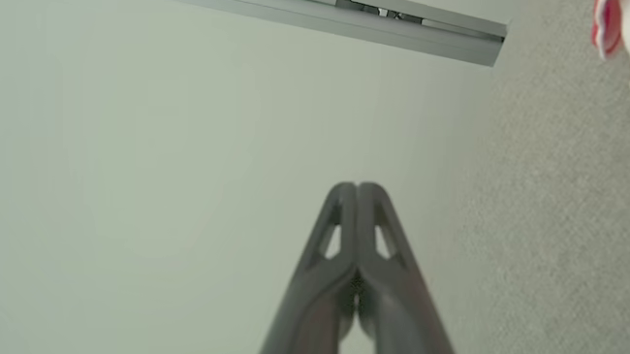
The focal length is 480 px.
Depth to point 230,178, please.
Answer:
The depth is 82.8 cm.
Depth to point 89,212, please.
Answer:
The depth is 88.8 cm.
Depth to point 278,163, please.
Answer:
The depth is 80.5 cm.
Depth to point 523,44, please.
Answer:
The depth is 32.5 cm.
